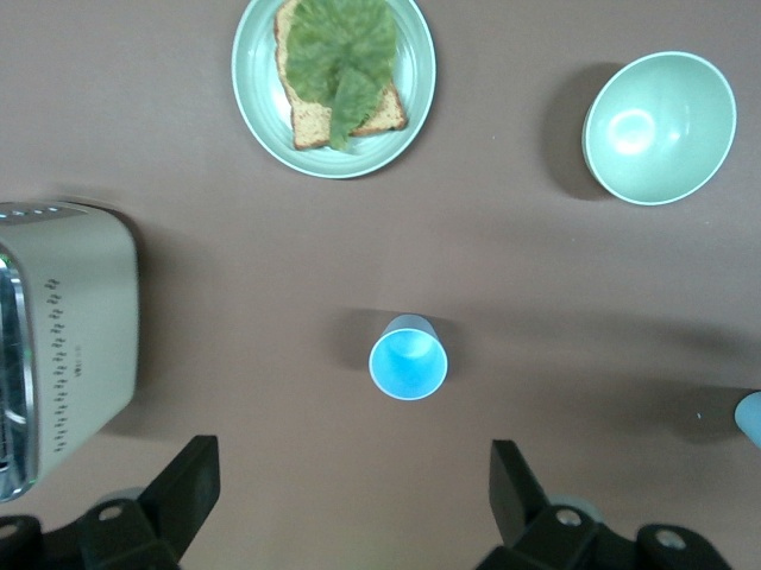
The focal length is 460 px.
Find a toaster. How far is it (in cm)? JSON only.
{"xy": [67, 254], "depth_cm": 40.7}
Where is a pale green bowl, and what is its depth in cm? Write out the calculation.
Pixel: (661, 121)
Edges: (611, 78), (710, 178)
Apparent span = sqrt((710 - 611)**2 + (178 - 78)**2) = 141 px
Physical span ~ 13.3 cm
Depth = focal length * physical span / apparent span = 460 * 13.3 / 141 = 43.4 cm
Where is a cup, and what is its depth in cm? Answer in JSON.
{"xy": [408, 356], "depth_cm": 53.9}
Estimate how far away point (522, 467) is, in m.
0.13
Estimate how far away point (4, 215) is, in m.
0.40
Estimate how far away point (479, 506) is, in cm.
59.8
